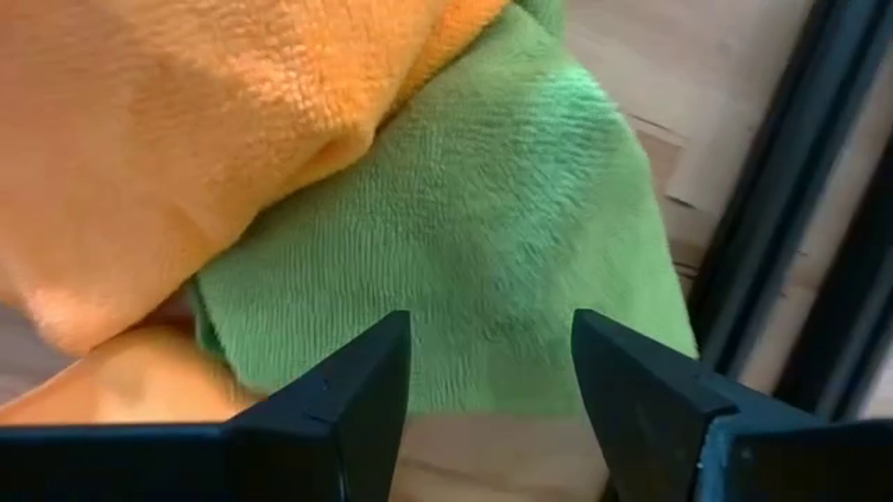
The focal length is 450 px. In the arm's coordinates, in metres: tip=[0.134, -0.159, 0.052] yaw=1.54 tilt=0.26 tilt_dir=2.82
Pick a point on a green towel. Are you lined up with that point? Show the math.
Green towel: at (461, 239)
Spot straight below the gripper: (495, 324)
Error right in the image ≈ -0.010 m
Error up in the image ≈ 0.022 m
Image right, in the arm's axes = (cos(yaw), sin(yaw)) = (cos(1.54), sin(1.54)) = (0.031, 1.000)
Image up, in the arm's axes = (-sin(yaw), cos(yaw)) = (-1.000, 0.031)
Move = error right × image right + error up × image up = -0.010 × (0.031, 1.000) + 0.022 × (-1.000, 0.031) = (-0.022, -0.009) m
Goal = tip + move = (0.134, -0.159) + (-0.022, -0.009) = (0.112, -0.168) m
Distance to move = √((-0.022)² + (-0.009)²) = 0.024 m
Lined up (within 0.02 m)? 0.024 ≥ 0.02, so no
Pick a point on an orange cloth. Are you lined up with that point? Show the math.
Orange cloth: at (182, 126)
Spot straight below the gripper: (495, 324)
Error right in the image ≈ -0.067 m
Error up in the image ≈ 0.046 m
Image right, in the arm's axes = (cos(yaw), sin(yaw)) = (cos(1.54), sin(1.54)) = (0.031, 1.000)
Image up, in the arm's axes = (-sin(yaw), cos(yaw)) = (-1.000, 0.031)
Move = error right × image right + error up × image up = -0.067 × (0.031, 1.000) + 0.046 × (-1.000, 0.031) = (-0.048, -0.066) m
Goal = tip + move = (0.134, -0.159) + (-0.048, -0.066) = (0.086, -0.225) m
Distance to move = √((-0.048)² + (-0.066)²) = 0.082 m
Lined up (within 0.02 m)? 0.082 ≥ 0.02, so no
